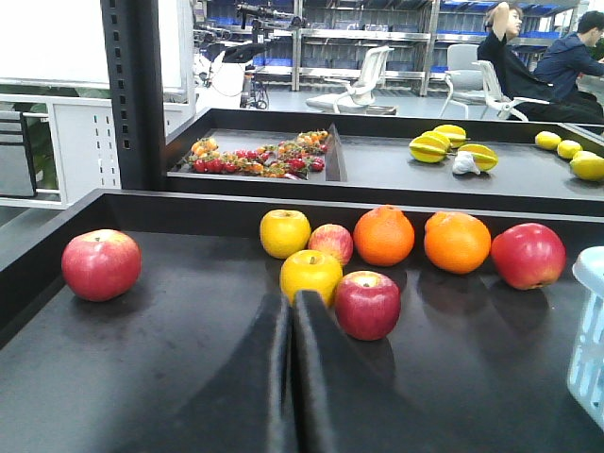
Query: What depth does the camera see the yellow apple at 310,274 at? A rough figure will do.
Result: Depth: 58cm.
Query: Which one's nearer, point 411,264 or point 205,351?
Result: Point 205,351 is in front.
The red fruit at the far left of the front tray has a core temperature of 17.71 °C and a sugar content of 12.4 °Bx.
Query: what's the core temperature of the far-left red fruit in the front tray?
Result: Its core temperature is 17.71 °C.
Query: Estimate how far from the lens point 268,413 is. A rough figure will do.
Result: 7cm, roughly.
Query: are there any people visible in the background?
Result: Yes, at the top right.
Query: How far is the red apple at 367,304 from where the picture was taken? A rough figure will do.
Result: Approximately 53cm.
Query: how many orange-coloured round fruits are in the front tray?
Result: Two.
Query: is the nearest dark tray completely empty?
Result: No, it has fruit in it.
